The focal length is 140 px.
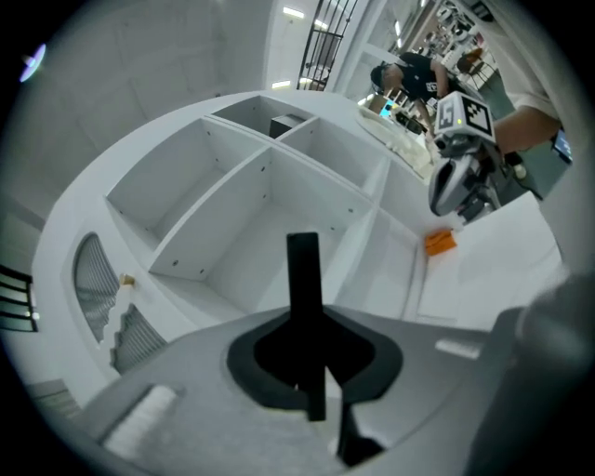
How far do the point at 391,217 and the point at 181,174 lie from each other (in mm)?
973

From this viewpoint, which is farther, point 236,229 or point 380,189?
point 236,229

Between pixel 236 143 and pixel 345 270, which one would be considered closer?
pixel 345 270

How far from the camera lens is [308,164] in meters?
0.327

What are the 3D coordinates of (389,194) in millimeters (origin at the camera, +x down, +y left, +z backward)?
(-193, -405, -575)

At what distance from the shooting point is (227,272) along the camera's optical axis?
1.382ft

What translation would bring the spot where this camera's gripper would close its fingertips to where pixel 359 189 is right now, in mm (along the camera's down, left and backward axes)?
(-173, -138, -220)

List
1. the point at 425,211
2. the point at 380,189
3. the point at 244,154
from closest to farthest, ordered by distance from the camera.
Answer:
the point at 380,189 → the point at 244,154 → the point at 425,211

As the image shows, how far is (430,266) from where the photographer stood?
539mm

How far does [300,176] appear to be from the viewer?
1.200ft

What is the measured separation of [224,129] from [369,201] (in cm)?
47.5

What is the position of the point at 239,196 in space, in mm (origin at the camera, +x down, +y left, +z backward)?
(-105, 164, -346)

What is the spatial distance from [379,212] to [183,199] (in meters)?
0.899

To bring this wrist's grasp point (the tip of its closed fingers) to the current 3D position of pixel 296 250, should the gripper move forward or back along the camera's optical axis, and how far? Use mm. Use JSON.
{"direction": "back", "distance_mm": 23}

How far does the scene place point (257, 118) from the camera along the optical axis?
0.544 m

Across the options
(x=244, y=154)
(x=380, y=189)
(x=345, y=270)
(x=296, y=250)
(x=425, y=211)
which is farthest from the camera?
(x=425, y=211)

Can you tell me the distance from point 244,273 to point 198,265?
0.485ft

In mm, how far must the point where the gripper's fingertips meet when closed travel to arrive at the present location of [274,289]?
358

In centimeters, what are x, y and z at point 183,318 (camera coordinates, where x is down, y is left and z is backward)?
(12.7, 18.1, -16.0)

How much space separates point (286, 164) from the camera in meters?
0.352

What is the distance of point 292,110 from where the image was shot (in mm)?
455

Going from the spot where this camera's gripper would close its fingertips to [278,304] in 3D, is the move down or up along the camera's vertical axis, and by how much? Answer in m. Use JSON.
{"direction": "down", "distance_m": 0.164}

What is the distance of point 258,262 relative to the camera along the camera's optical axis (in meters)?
0.454

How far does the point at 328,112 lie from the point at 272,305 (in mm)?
1514

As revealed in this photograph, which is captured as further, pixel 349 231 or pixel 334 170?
pixel 334 170

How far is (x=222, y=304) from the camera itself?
325 millimetres

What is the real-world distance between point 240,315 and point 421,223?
2.794ft
